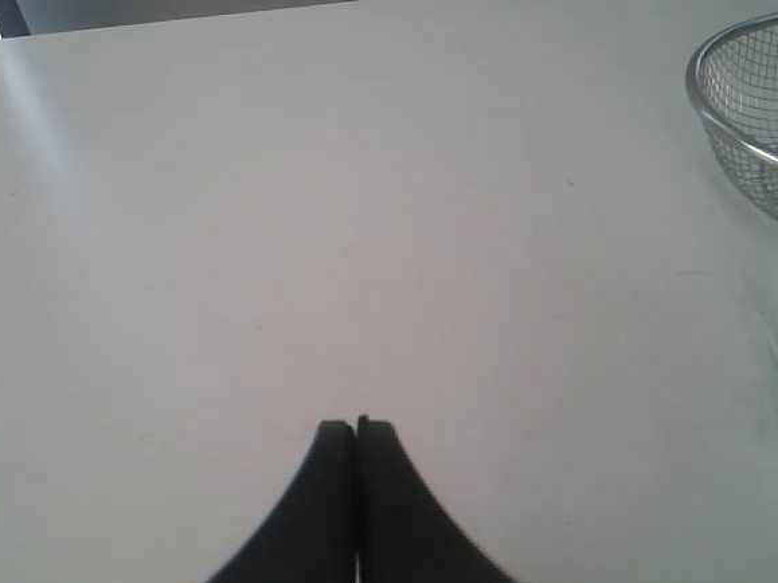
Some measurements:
* **TCP to the basket located at (711, 116) along tool axis:** 23.1 centimeters.
